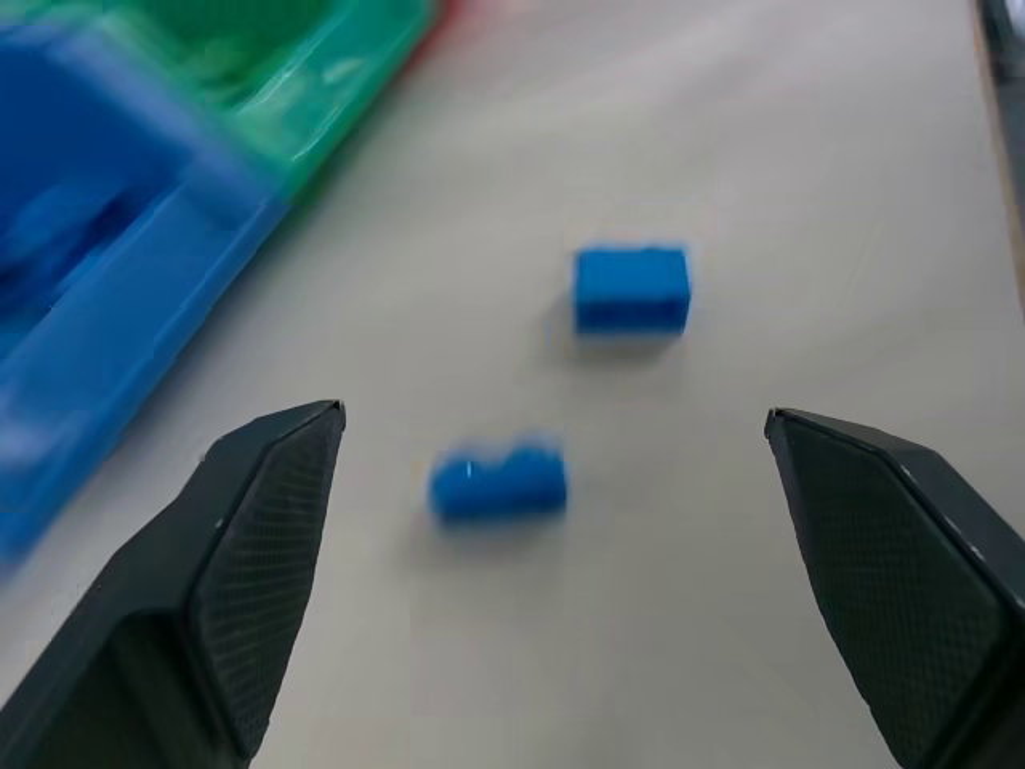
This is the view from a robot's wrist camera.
> Edge to edge, how wide is the small blue block at (x=628, y=289) (cm)? Leave out the unit.
3.2
